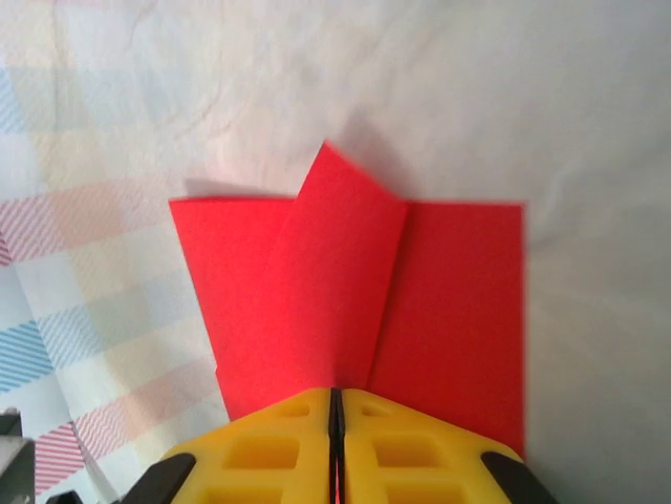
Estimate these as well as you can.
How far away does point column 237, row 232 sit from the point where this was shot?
4.0 in
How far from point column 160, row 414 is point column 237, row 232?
6.5 in
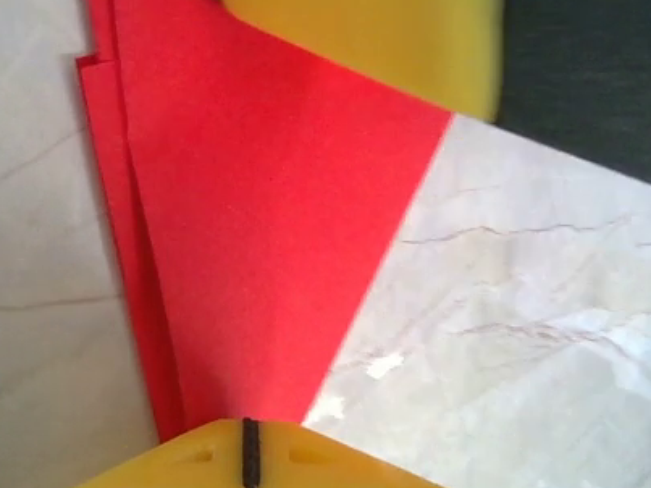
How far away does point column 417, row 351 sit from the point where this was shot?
5.4 in
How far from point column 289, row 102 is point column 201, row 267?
1.1 in
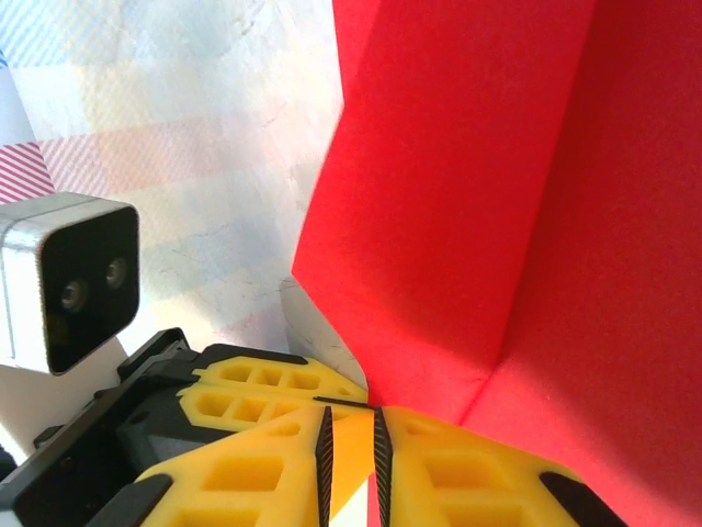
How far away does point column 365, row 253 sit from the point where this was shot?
4.8 in
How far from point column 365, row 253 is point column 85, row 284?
3.3 in
